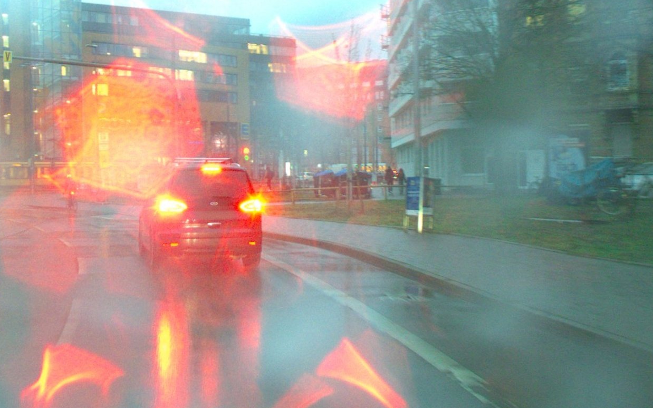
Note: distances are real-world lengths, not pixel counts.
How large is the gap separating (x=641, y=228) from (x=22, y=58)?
71.7 feet

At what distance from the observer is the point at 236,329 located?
13.1 m

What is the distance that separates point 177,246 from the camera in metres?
13.1

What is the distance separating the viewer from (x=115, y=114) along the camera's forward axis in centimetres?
4638

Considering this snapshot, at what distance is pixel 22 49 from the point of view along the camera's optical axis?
30.0m

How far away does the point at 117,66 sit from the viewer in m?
46.2

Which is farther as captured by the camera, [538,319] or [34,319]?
[538,319]

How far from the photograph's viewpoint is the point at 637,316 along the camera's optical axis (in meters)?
9.23

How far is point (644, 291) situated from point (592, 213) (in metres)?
13.2

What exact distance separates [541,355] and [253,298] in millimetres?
6290

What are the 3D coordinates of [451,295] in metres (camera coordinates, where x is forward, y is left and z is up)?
(11.94, -1.72, -1.20)

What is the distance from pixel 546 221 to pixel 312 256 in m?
10.3

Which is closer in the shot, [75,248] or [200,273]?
[200,273]

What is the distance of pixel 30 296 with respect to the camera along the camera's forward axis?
36.0 feet

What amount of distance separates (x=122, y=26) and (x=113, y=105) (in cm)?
417

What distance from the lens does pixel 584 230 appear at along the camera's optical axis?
61.1 feet

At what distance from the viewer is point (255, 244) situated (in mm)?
13325

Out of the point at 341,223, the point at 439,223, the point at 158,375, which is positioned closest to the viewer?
the point at 158,375

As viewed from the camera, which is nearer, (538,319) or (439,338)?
(439,338)

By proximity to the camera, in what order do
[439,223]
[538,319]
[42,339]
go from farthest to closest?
[439,223] > [538,319] > [42,339]

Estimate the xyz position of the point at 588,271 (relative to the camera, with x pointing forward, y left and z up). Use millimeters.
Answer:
(12647, -3794, -928)

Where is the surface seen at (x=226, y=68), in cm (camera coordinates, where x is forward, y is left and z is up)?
(1324, 157, 203)

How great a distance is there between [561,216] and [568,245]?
8028 mm
